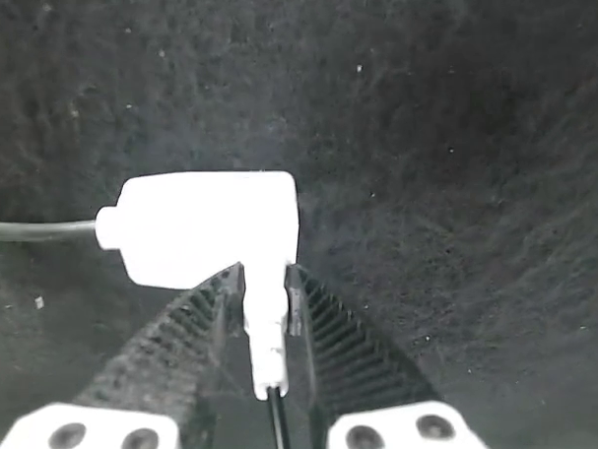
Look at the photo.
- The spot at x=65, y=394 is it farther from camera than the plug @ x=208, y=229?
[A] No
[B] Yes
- B
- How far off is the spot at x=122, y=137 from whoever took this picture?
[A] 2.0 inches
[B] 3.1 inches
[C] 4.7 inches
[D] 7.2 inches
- C
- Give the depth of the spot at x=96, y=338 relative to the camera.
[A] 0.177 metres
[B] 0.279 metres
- A
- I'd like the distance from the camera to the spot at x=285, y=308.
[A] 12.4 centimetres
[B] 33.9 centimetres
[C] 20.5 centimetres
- A
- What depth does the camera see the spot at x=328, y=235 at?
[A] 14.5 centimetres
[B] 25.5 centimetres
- A
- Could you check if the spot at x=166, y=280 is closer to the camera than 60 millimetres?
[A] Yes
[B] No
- B
